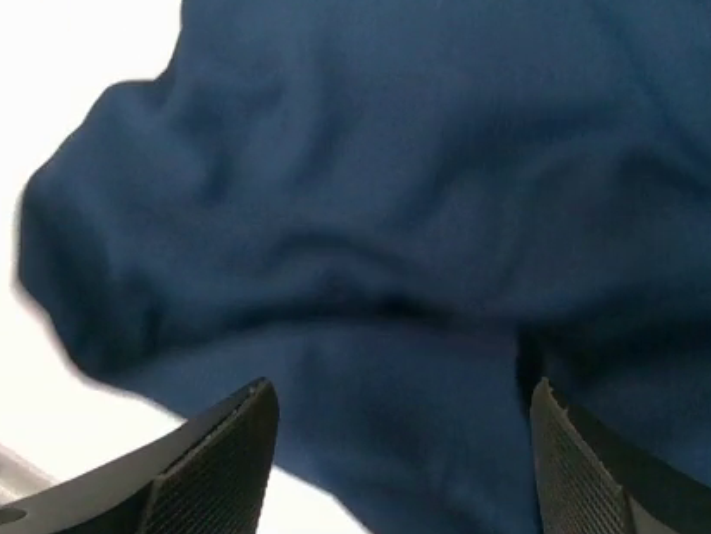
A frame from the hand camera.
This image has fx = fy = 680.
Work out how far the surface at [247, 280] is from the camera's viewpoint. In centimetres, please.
20.5 cm
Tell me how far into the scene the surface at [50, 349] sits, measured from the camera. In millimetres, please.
301 mm
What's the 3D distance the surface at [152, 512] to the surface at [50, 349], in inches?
9.4 in
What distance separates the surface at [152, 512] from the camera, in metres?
0.086 m
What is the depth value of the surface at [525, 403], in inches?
7.2 in
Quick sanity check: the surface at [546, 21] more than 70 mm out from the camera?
yes
